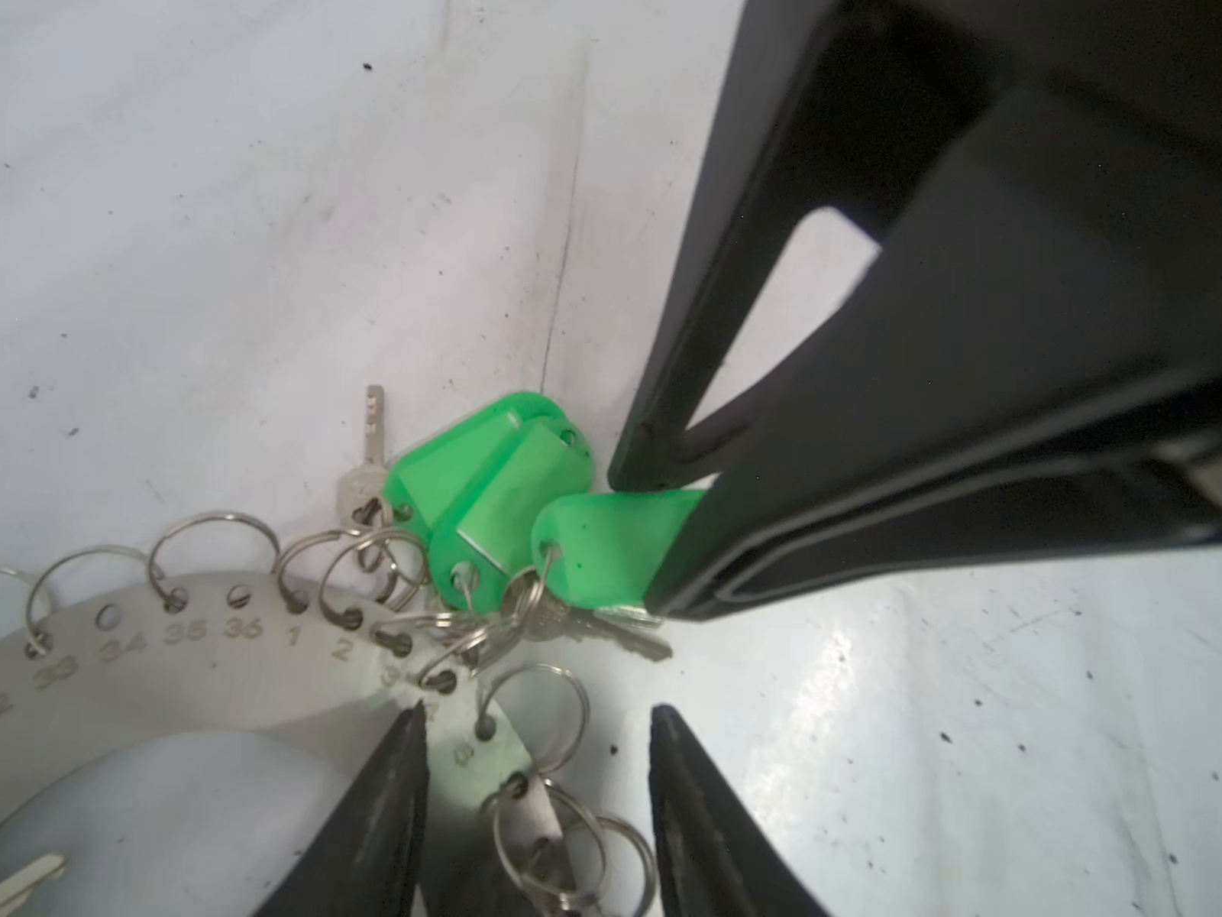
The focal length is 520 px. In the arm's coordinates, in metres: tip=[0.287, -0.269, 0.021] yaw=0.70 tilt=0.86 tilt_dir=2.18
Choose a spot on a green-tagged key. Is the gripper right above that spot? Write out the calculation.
Green-tagged key: at (433, 472)
Going straight down, the gripper lands at: (528, 735)
Gap right in the image ≈ -0.023 m
Gap up in the image ≈ 0.051 m
Image right, in the arm's axes = (cos(yaw), sin(yaw)) = (cos(0.70), sin(0.70)) = (0.765, 0.644)
Image up, in the arm's axes = (-sin(yaw), cos(yaw)) = (-0.644, 0.765)
Move = gap right × image right + gap up × image up = -0.023 × (0.765, 0.644) + 0.051 × (-0.644, 0.765) = (-0.050, 0.024) m
New position = tip + move = (0.287, -0.269) + (-0.050, 0.024) = (0.237, -0.245) m
Distance to move = √((-0.050)² + 0.024²) = 0.055 m
Lined up (within 0.02 m)? 0.055 ≥ 0.02, so no
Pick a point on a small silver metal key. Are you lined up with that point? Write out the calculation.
Small silver metal key: at (361, 485)
Going straight down, the gripper lands at: (528, 735)
Gap right in the image ≈ -0.040 m
Gap up in the image ≈ 0.049 m
Image right, in the arm's axes = (cos(yaw), sin(yaw)) = (cos(0.70), sin(0.70)) = (0.765, 0.644)
Image up, in the arm's axes = (-sin(yaw), cos(yaw)) = (-0.644, 0.765)
Move = gap right × image right + gap up × image up = -0.040 × (0.765, 0.644) + 0.049 × (-0.644, 0.765) = (-0.062, 0.012) m
New position = tip + move = (0.287, -0.269) + (-0.062, 0.012) = (0.225, -0.257) m
Distance to move = √((-0.062)² + 0.012²) = 0.063 m
Lined up (within 0.02 m)? 0.063 ≥ 0.02, so no
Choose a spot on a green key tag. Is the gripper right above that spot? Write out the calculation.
Green key tag: at (611, 533)
Going straight down, the gripper lands at: (528, 735)
Gap right in the image ≈ 0.013 m
Gap up in the image ≈ 0.035 m
Image right, in the arm's axes = (cos(yaw), sin(yaw)) = (cos(0.70), sin(0.70)) = (0.765, 0.644)
Image up, in the arm's axes = (-sin(yaw), cos(yaw)) = (-0.644, 0.765)
Move = gap right × image right + gap up × image up = 0.013 × (0.765, 0.644) + 0.035 × (-0.644, 0.765) = (-0.013, 0.035) m
New position = tip + move = (0.287, -0.269) + (-0.013, 0.035) = (0.274, -0.234) m
Distance to move = √((-0.013)² + 0.035²) = 0.037 m
Lined up (within 0.02 m)? 0.037 ≥ 0.02, so no
